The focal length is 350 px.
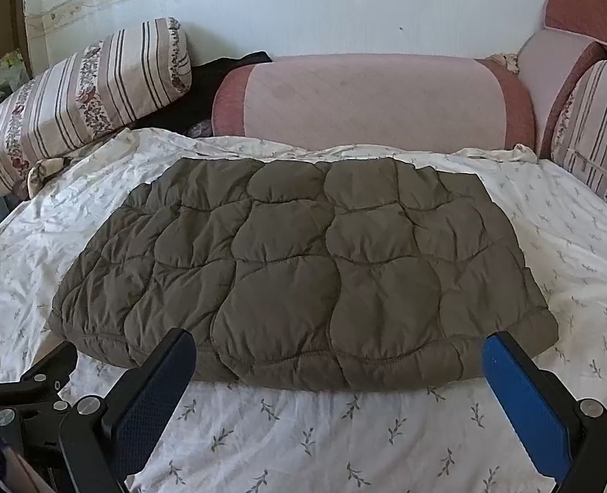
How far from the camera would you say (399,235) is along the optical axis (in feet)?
1.154

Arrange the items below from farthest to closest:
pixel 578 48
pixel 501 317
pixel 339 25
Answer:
1. pixel 339 25
2. pixel 578 48
3. pixel 501 317

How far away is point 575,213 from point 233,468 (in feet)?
2.216

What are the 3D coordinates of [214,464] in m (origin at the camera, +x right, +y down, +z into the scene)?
(-0.083, 0.191, 0.256)

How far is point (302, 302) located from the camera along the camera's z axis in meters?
0.297

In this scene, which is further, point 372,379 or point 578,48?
point 578,48

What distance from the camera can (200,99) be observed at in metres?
0.852

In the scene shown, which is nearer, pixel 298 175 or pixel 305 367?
pixel 305 367

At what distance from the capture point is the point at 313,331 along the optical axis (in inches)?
11.15

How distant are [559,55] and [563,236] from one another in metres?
0.569

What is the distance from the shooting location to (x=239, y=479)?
24.4 cm

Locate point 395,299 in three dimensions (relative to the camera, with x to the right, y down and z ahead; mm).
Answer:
(80, 47, 299)

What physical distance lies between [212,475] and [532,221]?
58.7 cm

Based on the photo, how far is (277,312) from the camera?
29.1 centimetres

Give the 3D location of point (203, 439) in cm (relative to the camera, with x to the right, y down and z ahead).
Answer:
(-9.6, 17.7, 27.6)

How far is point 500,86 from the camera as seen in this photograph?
699 mm

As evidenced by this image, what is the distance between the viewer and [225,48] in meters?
0.947

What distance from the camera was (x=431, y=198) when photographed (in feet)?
1.345

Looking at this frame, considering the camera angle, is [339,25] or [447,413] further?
[339,25]

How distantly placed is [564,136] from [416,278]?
2.167 feet

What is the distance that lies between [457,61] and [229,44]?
68.5 centimetres

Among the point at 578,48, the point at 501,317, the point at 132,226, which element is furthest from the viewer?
the point at 578,48

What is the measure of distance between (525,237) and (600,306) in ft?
0.565
